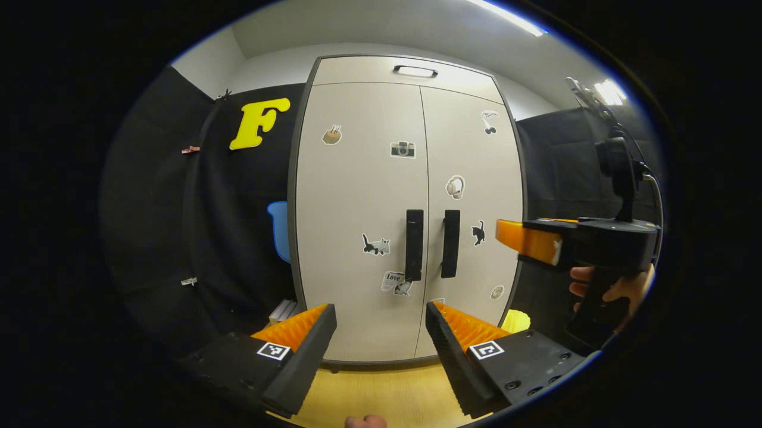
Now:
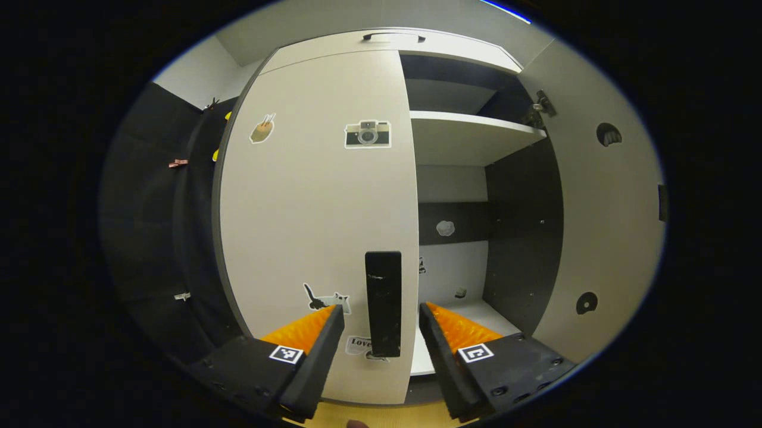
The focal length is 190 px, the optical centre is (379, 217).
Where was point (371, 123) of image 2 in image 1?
[404, 143]
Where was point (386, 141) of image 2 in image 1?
[412, 155]
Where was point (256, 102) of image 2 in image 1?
[319, 112]
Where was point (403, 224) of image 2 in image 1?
[421, 198]
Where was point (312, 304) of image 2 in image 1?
[366, 248]
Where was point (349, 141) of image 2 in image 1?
[392, 152]
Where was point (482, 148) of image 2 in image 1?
hidden
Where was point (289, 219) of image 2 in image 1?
[357, 194]
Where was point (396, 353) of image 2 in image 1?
[419, 276]
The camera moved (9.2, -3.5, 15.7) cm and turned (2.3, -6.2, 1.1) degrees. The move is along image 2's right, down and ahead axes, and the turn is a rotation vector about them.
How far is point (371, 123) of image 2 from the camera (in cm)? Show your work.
In image 1: (404, 143)
Lens distortion: too large to triangulate
Depth ≈ 18.7 cm
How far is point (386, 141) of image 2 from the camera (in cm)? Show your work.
In image 1: (412, 155)
Lens distortion: too large to triangulate
Depth ≈ 18.6 cm
